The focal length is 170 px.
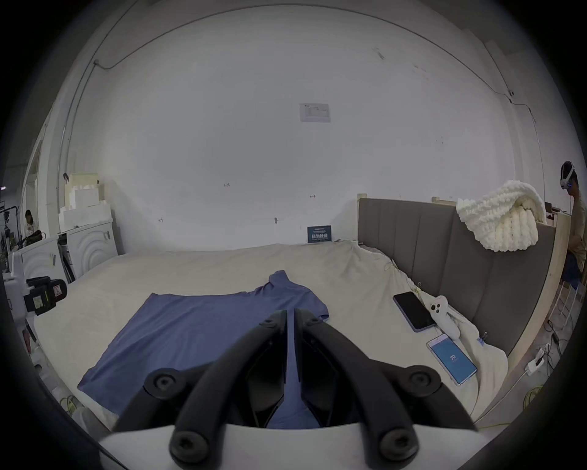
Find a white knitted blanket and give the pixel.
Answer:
(501, 220)

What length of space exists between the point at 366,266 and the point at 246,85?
1.48 meters

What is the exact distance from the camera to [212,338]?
14.65 inches

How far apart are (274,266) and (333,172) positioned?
30.85 inches

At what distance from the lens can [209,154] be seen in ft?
3.58

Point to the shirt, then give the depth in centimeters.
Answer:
[196, 322], 42.6 centimeters

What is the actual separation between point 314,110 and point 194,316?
4.593ft

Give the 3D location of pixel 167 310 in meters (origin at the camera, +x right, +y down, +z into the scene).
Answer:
(-0.433, 0.257, 0.458)

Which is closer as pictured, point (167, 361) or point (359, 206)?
point (167, 361)

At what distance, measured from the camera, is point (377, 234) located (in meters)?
0.86

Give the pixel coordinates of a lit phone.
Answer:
(452, 357)

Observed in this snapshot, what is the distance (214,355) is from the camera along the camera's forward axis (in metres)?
0.32

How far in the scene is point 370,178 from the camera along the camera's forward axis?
118.7cm

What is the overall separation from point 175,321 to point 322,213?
1.08 meters

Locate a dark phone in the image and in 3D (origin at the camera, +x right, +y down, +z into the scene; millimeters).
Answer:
[413, 310], at (350, 218, 399)

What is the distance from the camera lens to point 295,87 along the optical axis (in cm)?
100.3

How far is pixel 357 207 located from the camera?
115.0cm

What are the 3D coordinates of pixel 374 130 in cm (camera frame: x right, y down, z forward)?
(62.6, -81.7, 110.6)

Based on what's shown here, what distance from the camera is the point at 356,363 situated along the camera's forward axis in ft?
0.17

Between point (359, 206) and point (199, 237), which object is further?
point (199, 237)

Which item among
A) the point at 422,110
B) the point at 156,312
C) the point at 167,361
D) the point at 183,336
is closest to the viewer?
the point at 167,361
